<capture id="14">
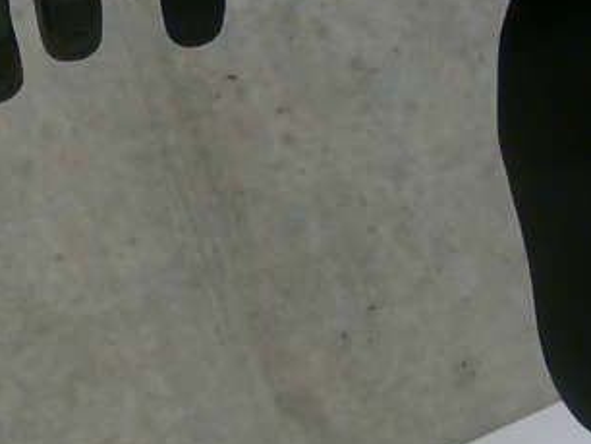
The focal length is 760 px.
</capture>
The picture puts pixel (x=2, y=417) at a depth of twenty-five inches.
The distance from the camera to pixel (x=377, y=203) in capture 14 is thirty-one inches.
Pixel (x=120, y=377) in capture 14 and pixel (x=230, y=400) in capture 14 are four inches apart.
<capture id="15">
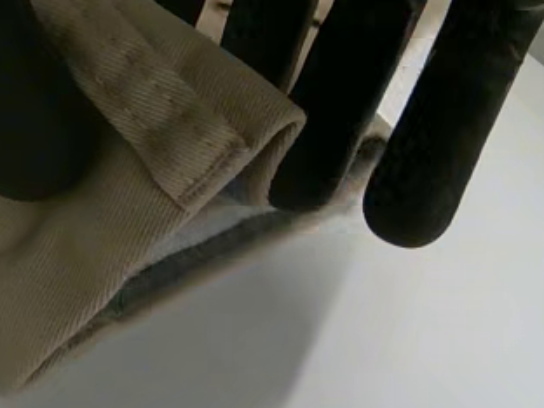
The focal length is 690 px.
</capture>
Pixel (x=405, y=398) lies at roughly seven inches from the camera.
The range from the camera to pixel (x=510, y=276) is eleven inches.
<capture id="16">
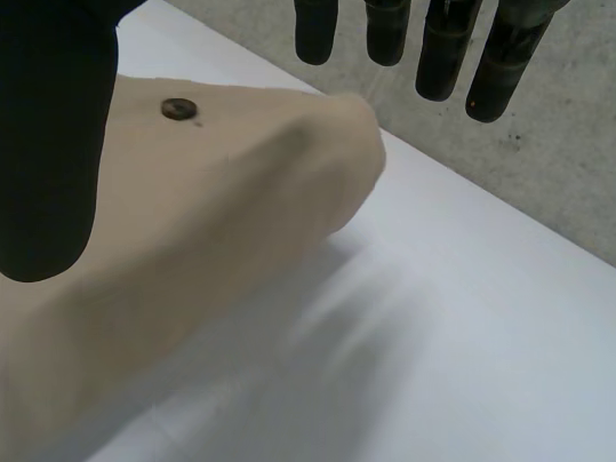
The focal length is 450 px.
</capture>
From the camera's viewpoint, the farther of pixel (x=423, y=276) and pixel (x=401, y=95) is pixel (x=401, y=95).
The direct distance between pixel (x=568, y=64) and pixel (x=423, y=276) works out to thirteen inches.
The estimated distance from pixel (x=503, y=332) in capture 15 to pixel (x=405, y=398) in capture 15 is three inches.
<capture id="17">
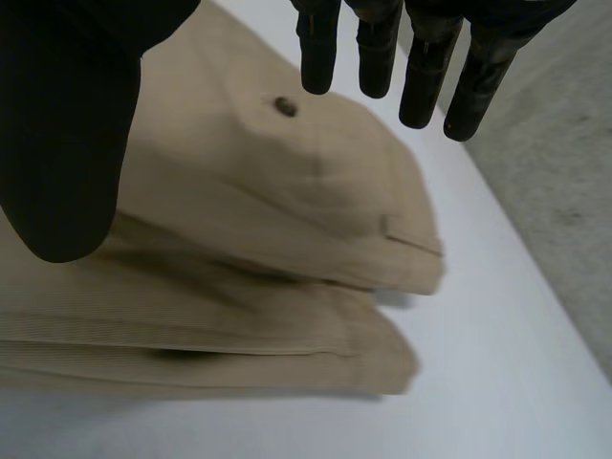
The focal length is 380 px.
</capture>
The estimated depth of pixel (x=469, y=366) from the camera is twelve inches.
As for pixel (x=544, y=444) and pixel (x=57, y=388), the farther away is pixel (x=544, y=444).
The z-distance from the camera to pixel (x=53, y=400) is five inches.
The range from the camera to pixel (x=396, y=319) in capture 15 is eight inches.
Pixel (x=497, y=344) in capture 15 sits nine inches from the camera.
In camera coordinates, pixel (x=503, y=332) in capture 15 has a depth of ten inches.
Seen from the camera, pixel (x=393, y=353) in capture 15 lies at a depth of eight inches.
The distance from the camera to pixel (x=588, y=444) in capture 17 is fifteen inches.
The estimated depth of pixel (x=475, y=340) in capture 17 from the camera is thirteen inches.
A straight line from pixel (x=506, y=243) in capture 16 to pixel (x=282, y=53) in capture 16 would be eighteen inches long.
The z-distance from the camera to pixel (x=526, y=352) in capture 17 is fifteen inches.
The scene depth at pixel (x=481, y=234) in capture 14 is thirty-two inches.
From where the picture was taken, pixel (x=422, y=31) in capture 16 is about twenty-four inches away.
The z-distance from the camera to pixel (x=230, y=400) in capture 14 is twenty-eight inches.
